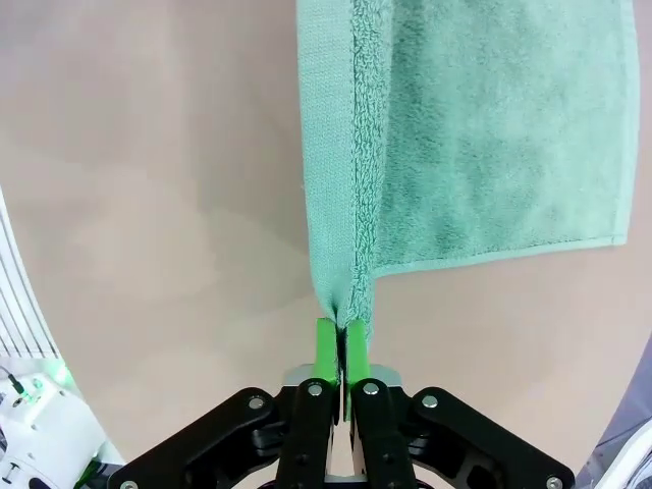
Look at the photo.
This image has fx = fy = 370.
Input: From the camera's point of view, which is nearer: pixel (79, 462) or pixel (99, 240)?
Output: Pixel (99, 240).
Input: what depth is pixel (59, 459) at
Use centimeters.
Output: 34.4 cm.
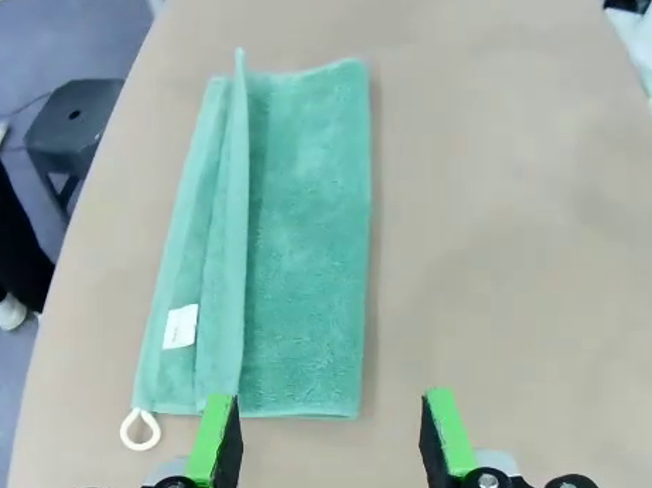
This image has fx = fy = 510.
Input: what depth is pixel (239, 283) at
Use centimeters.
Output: 40.1 cm.
